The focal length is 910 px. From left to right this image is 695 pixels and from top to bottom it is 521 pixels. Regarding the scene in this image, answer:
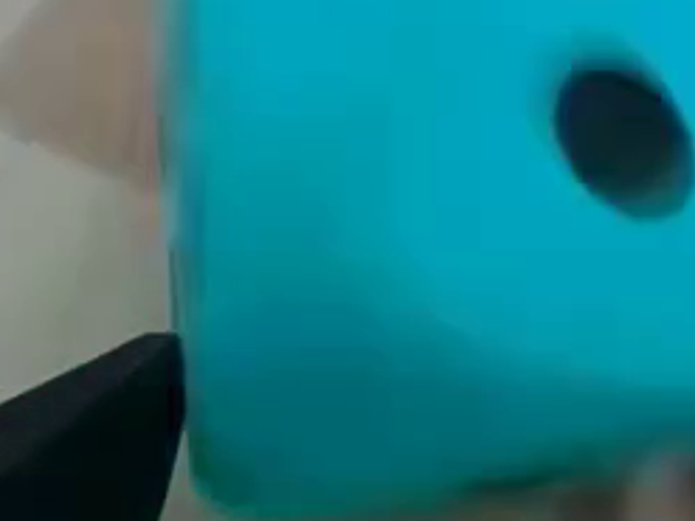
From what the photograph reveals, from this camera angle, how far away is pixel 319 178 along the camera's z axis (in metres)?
0.084

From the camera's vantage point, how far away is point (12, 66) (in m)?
0.182

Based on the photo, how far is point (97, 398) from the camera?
0.090 m

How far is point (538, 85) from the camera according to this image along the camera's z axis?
0.278ft

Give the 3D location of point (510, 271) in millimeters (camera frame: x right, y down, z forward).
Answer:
(14, 1, 78)

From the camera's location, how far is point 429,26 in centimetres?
8.7

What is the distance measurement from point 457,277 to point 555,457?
0.063 feet

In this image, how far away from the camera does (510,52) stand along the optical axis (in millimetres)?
86

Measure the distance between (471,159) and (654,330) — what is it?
0.073 ft

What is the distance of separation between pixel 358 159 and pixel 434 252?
0.037 ft

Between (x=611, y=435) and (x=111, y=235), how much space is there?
11.1cm

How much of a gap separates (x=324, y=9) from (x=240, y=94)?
0.038 feet

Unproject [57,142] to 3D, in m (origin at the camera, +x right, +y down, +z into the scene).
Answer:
(-0.053, -0.022, 0.175)

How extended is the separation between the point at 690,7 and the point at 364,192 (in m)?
0.041

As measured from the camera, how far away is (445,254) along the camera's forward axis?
79 mm

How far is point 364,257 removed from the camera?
0.080 m

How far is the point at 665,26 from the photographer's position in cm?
8.9

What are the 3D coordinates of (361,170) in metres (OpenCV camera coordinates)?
(0.001, -0.008, 0.082)
